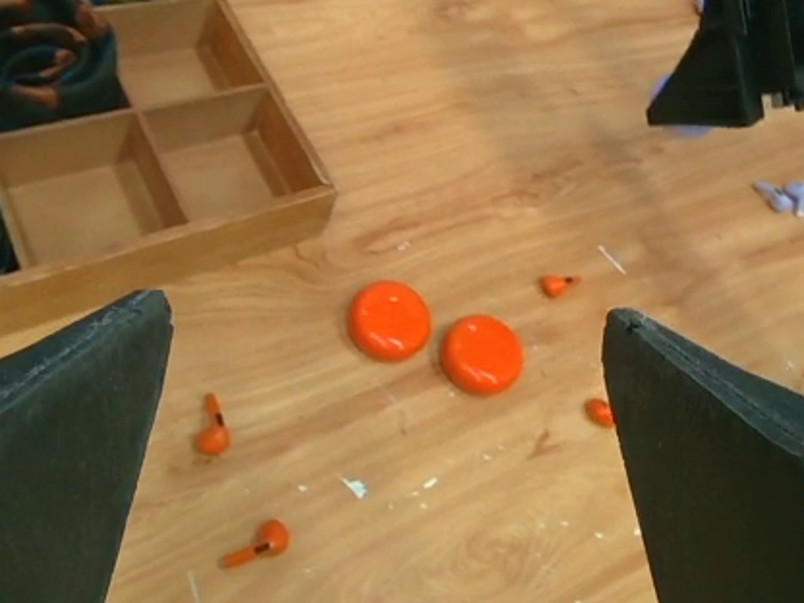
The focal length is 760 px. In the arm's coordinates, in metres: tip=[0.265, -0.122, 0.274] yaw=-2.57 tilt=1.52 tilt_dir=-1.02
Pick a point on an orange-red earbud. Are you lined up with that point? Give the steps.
Orange-red earbud: pixel (275, 536)
Spot straight below the gripper: (234, 581)
Offset right in the picture ~ 0.016 m
Offset up in the picture ~ 0.019 m
Picture right, in the arm's axes = (cos(yaw), sin(yaw)) = (cos(-2.57), sin(-2.57)) = (-0.841, -0.541)
Picture up, in the arm's axes = (-sin(yaw), cos(yaw)) = (0.541, -0.841)
Move = offset right * picture right + offset up * picture up = 0.016 * (-0.841, -0.541) + 0.019 * (0.541, -0.841) = (-0.003, -0.025) m
Target = tip + move = (0.265, -0.122) + (-0.003, -0.025) = (0.262, -0.147) m
Distance to move = sqrt((-0.003)**2 + (-0.025)**2) = 0.025 m
Lined up (within 0.02 m)? 0.025 >= 0.02, so no
